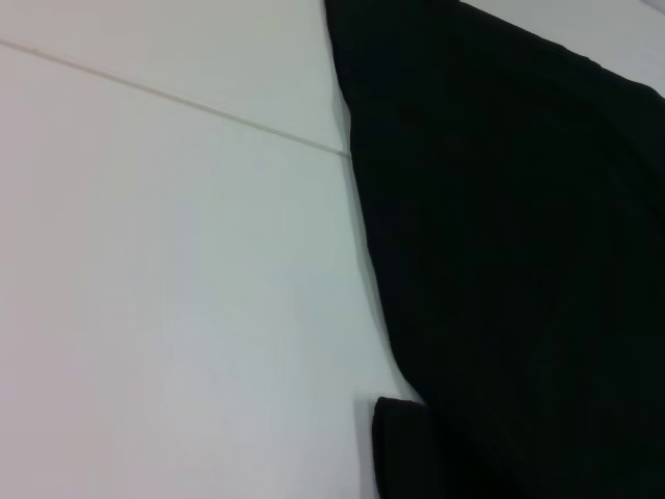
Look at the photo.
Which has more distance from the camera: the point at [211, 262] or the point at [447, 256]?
The point at [447, 256], I'd say.

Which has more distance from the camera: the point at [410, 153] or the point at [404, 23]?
The point at [404, 23], I'd say.

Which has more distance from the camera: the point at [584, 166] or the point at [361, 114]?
The point at [584, 166], I'd say.

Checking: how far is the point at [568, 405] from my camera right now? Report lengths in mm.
It's 272mm away.

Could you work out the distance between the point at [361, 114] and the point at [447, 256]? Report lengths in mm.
Around 101mm, point to point.

